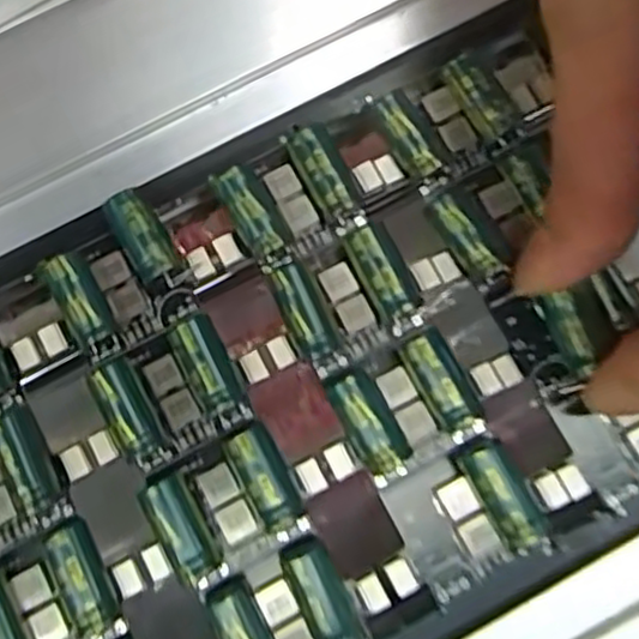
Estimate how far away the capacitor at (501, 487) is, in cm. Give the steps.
Endpoints: (471, 440), (536, 548)
Physical size ≈ 2.5 cm
Size in pixels = √((536 − 471)² + (548 − 440)²) = 126 px
Focal length ≈ 800 px
Distance = focal length × physical size ÷ size in pixels = 800 × 2.5 ÷ 126 = 15.9 cm
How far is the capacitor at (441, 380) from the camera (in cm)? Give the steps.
Endpoints: (417, 333), (470, 426)
Physical size ≈ 2.3 cm
Size in pixels = √((470 − 417)² + (426 − 333)²) = 107 px
Distance = focal length × physical size ÷ size in pixels = 800 × 2.3 ÷ 107 = 17.2 cm
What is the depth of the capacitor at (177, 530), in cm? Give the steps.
Endpoints: (155, 476), (208, 583)
Physical size ≈ 2.4 cm
Size in pixels = √((208 − 155)² + (583 − 476)²) = 119 px
Distance = focal length × physical size ÷ size in pixels = 800 × 2.4 ÷ 119 = 16.1 cm
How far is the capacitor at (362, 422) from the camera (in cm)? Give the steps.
Endpoints: (340, 371), (397, 474)
Physical size ≈ 2.4 cm
Size in pixels = √((397 − 340)² + (474 − 371)²) = 118 px
Distance = focal length × physical size ÷ size in pixels = 800 × 2.4 ÷ 118 = 16.3 cm
